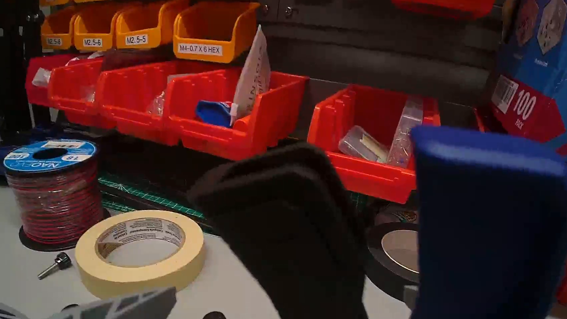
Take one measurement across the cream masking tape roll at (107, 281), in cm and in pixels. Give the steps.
Physical size: about 11.1 cm
Opposite edges: (75, 259), (204, 246)
Size in pixels = sqrt((204 - 75)^2 + (259 - 246)^2) = 130 px
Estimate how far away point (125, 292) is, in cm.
25.1
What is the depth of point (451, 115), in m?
0.366
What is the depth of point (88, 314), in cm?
7.8
